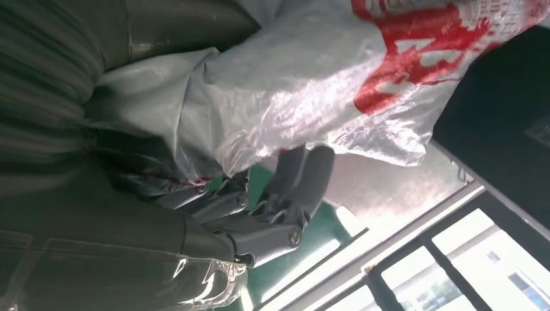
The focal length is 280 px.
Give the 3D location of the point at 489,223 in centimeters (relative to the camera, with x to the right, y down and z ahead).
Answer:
(204.9, 61.6, 263.0)

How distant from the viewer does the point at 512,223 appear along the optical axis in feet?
8.170

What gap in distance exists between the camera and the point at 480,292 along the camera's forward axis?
95.07 inches

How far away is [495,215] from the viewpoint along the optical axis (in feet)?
8.515

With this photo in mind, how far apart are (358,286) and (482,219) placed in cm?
139.4

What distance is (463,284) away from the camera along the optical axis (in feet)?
8.207

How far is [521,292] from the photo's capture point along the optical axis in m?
2.275

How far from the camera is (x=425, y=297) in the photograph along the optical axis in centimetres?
262.2

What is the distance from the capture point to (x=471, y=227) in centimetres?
270.1

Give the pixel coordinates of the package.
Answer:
[338, 96]

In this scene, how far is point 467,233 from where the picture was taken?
269.9 cm

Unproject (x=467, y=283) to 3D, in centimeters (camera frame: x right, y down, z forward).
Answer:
(174.1, 112.1, 249.0)

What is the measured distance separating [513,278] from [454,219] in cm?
63.4
